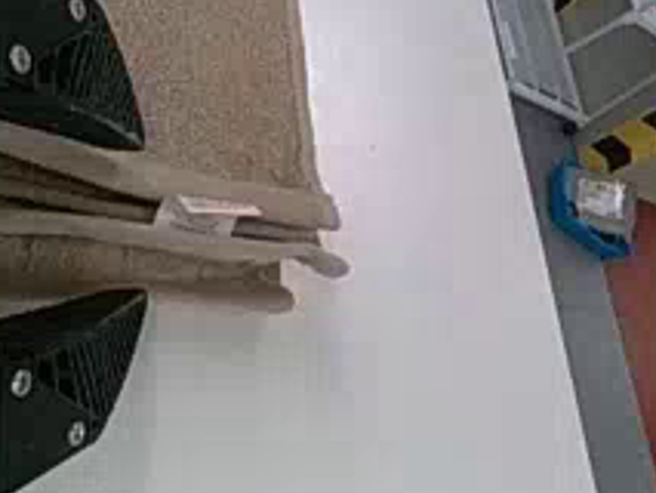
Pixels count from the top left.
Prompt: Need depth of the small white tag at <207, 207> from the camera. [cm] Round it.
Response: About 22 centimetres from the camera.

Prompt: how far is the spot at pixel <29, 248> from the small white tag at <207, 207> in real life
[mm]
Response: Best guess: 55 millimetres.

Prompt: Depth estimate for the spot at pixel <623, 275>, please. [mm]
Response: 2159 millimetres or so.

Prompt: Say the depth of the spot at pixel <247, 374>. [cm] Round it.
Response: It's roughly 24 centimetres from the lens.

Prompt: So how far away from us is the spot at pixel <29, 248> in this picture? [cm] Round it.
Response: It's roughly 21 centimetres from the lens.

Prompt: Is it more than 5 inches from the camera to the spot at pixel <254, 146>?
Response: yes

